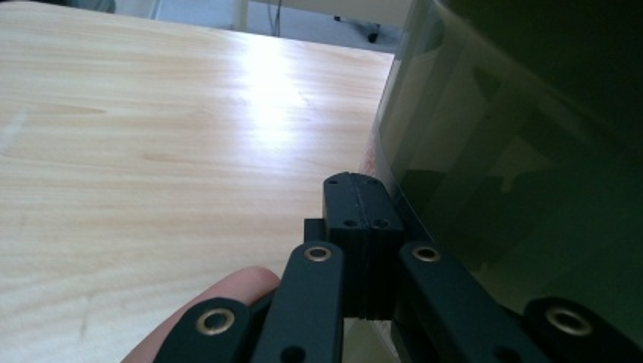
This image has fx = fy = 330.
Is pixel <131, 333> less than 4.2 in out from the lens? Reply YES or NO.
NO
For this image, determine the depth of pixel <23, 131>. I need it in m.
Depth: 0.236 m.
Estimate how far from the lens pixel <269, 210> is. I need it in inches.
It's roughly 9.4 in from the lens.
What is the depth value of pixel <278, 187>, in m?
That's 0.258 m.
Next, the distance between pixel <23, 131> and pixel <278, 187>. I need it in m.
0.187 m or so.
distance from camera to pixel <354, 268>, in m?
Close to 0.081 m.
